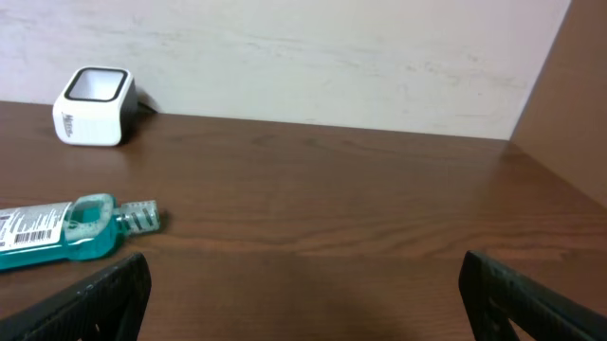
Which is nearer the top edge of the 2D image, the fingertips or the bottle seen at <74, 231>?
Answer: the bottle seen at <74, 231>
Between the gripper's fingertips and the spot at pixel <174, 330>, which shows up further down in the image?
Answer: the spot at pixel <174, 330>
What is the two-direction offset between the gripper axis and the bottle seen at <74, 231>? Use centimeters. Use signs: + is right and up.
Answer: (-19.5, -8.6)
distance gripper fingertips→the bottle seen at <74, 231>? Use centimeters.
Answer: 25.6
